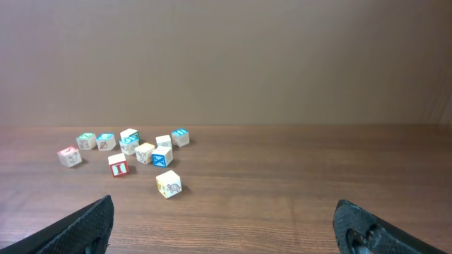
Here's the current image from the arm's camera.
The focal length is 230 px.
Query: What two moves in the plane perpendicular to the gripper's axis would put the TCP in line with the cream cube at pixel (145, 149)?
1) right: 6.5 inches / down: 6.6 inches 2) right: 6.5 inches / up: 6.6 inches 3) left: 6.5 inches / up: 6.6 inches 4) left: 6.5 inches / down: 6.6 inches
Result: 4)
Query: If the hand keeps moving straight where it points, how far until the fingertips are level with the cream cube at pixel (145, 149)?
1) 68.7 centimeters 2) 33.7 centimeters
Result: 2)
